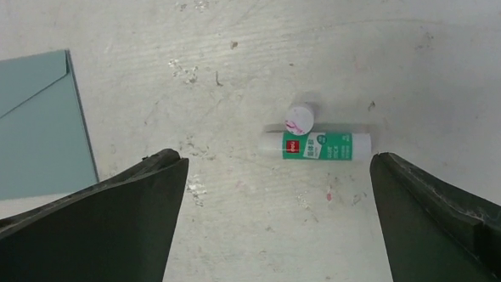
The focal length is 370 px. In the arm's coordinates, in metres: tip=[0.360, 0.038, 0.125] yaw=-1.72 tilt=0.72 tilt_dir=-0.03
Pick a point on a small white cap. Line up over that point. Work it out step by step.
Small white cap: pixel (301, 113)
Spot straight below the gripper: (294, 116)
Error right in the picture ≈ 0.004 m
Error up in the picture ≈ 0.003 m
Picture right, in the arm's axes = (cos(yaw), sin(yaw)) = (cos(-1.72), sin(-1.72)) = (-0.149, -0.989)
Picture up, in the arm's axes = (-sin(yaw), cos(yaw)) = (0.989, -0.149)
Move = error right × picture right + error up × picture up = 0.004 × (-0.149, -0.989) + 0.003 × (0.989, -0.149) = (0.002, -0.004) m
Goal = tip + move = (0.360, 0.038) + (0.002, -0.004) = (0.362, 0.034) m
Length of the move = √(0.002² + (-0.004)²) = 0.004 m
Lined up before moving (within 0.02 m)? 0.004 < 0.02, so yes
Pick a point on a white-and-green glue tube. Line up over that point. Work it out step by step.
White-and-green glue tube: pixel (318, 145)
Spot straight below the gripper: (294, 116)
Error right in the picture ≈ 0.016 m
Error up in the picture ≈ -0.020 m
Picture right, in the arm's axes = (cos(yaw), sin(yaw)) = (cos(-1.72), sin(-1.72)) = (-0.149, -0.989)
Picture up, in the arm's axes = (-sin(yaw), cos(yaw)) = (0.989, -0.149)
Move = error right × picture right + error up × picture up = 0.016 × (-0.149, -0.989) + (-0.020) × (0.989, -0.149) = (-0.022, -0.013) m
Goal = tip + move = (0.360, 0.038) + (-0.022, -0.013) = (0.338, 0.025) m
Length of the move = √((-0.022)² + (-0.013)²) = 0.026 m
Lined up before moving (within 0.02 m)? 0.026 ≥ 0.02, so no
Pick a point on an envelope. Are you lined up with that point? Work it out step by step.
Envelope: pixel (8, 141)
Spot straight below the gripper: (294, 116)
Error right in the picture ≈ -0.232 m
Error up in the picture ≈ -0.028 m
Picture right, in the arm's axes = (cos(yaw), sin(yaw)) = (cos(-1.72), sin(-1.72)) = (-0.149, -0.989)
Picture up, in the arm's axes = (-sin(yaw), cos(yaw)) = (0.989, -0.149)
Move = error right × picture right + error up × picture up = -0.232 × (-0.149, -0.989) + (-0.028) × (0.989, -0.149) = (0.007, 0.234) m
Goal = tip + move = (0.360, 0.038) + (0.007, 0.234) = (0.367, 0.272) m
Length of the move = √(0.007² + 0.234²) = 0.234 m
Lined up (within 0.02 m)? 0.234 ≥ 0.02, so no
